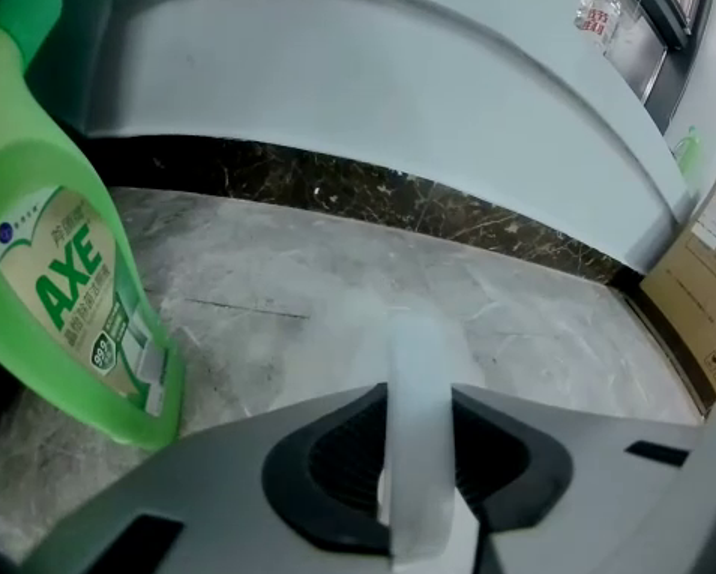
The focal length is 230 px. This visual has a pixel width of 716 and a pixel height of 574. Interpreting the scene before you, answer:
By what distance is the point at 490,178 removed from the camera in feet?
1.01

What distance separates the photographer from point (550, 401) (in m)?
0.18

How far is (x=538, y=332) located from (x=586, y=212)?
0.33 meters

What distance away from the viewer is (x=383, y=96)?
0.24m

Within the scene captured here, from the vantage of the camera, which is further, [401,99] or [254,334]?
[401,99]

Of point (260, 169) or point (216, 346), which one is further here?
point (260, 169)

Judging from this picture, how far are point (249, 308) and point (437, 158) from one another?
318 mm

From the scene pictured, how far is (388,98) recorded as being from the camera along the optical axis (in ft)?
0.81

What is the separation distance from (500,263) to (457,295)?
0.578ft

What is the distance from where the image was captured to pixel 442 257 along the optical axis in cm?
34.5

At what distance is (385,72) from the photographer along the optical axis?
0.22 metres

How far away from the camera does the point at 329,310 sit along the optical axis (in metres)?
0.23

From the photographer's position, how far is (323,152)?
29.8cm

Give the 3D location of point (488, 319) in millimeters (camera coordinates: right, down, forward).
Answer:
(169, 45, 263)

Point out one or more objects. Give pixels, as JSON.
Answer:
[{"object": "bottle", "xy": [56, 254]}]

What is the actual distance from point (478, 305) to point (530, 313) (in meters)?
0.11

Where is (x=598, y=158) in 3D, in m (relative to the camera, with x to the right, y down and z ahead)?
(0.444, -0.249, 0.240)

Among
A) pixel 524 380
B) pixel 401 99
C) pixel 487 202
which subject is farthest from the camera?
pixel 487 202
